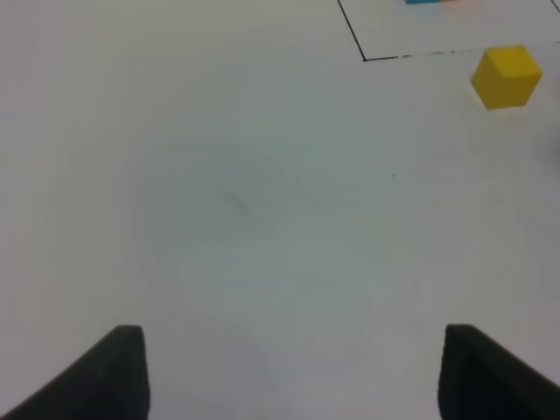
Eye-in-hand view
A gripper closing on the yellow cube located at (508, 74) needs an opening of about 6 cm.
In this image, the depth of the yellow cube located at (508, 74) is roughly 45 cm.
